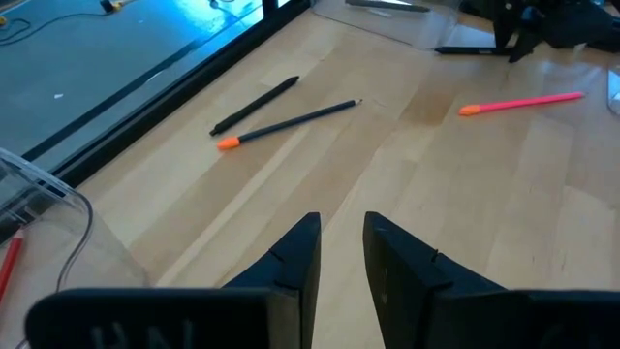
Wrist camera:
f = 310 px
Can you tell how far point (407,300) is from the camera? Tell me briefly. Answer: The camera sees point (407,300) at a depth of 6.9 cm.
depth from camera for point (104,145)
Answer in a sentence. Answer: From the look of it, point (104,145) is 33.6 cm from the camera.
How far does the camera sit from point (565,142)? Answer in a sentence. Answer: In this image, the depth of point (565,142) is roughly 36.4 cm.
Range to point (457,167)? Tell me briefly. Answer: Looking through the camera, point (457,167) is about 34.3 cm away.
Can you tell how far point (184,269) is from the camera? Answer in a sentence. Answer: In this image, the depth of point (184,269) is roughly 27.3 cm.
How far away from the viewer does point (31,104) sit? Tell me briefly. Answer: The distance between the lens and point (31,104) is 171.0 cm.
